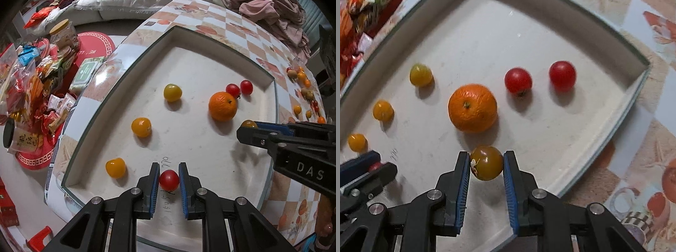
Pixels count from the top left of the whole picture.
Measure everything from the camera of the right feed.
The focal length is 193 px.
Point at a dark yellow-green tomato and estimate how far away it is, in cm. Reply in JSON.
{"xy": [487, 162], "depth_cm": 11.4}
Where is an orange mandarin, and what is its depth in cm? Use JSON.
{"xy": [473, 108], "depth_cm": 13.1}
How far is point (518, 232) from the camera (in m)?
0.066
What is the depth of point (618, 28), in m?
0.146
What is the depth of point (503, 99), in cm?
15.9
